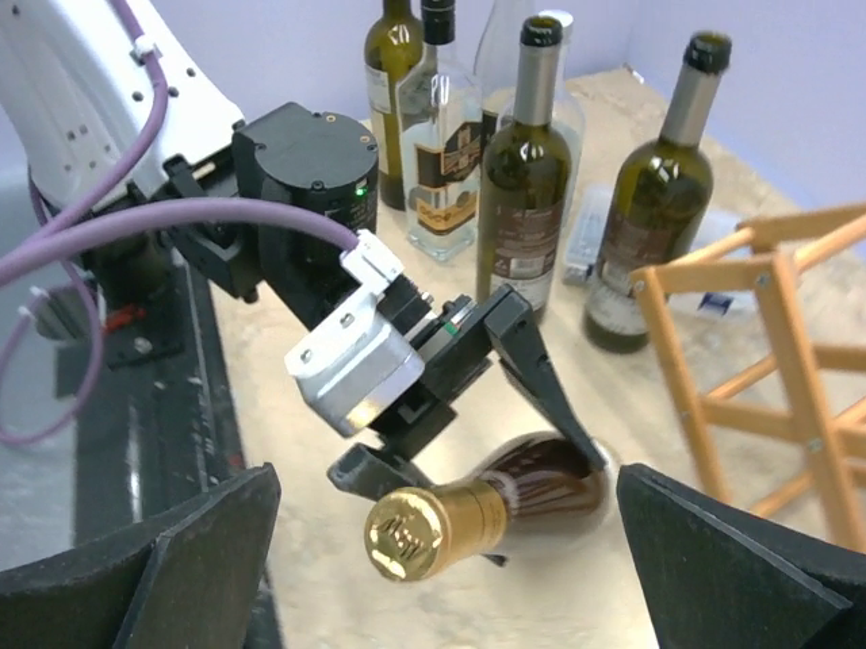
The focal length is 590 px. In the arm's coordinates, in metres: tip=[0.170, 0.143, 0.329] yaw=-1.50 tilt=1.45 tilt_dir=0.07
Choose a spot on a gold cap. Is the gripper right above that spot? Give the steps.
Gold cap: at (428, 527)
Spot straight below the gripper: (449, 545)
Offset right in the image ≈ -0.006 m
Offset up in the image ≈ 0.002 m
Image right, in the arm's axes = (cos(yaw), sin(yaw)) = (cos(-1.50), sin(-1.50)) = (0.071, -0.997)
Image up, in the arm's axes = (-sin(yaw), cos(yaw)) = (0.997, 0.071)
Move = offset right × image right + offset up × image up = -0.006 × (0.071, -0.997) + 0.002 × (0.997, 0.071) = (0.002, 0.006) m
Goal = tip + move = (0.170, 0.143) + (0.002, 0.006) = (0.172, 0.149) m
Distance to move = √(0.002² + 0.006²) = 0.006 m
Lined up (within 0.02 m)? 0.006 < 0.02, so yes
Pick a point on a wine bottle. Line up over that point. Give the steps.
Wine bottle: at (528, 152)
Spot straight below the gripper: (449, 545)
Offset right in the image ≈ 0.060 m
Offset up in the image ≈ 0.329 m
Image right, in the arm's axes = (cos(yaw), sin(yaw)) = (cos(-1.50), sin(-1.50)) = (0.071, -0.997)
Image up, in the arm's axes = (-sin(yaw), cos(yaw)) = (0.997, 0.071)
Move = offset right × image right + offset up × image up = 0.060 × (0.071, -0.997) + 0.329 × (0.997, 0.071) = (0.332, -0.036) m
Goal = tip + move = (0.170, 0.143) + (0.332, -0.036) = (0.502, 0.107) m
Distance to move = √(0.332² + (-0.036)²) = 0.334 m
Lined up already (within 0.02 m)? 0.334 ≥ 0.02, so no
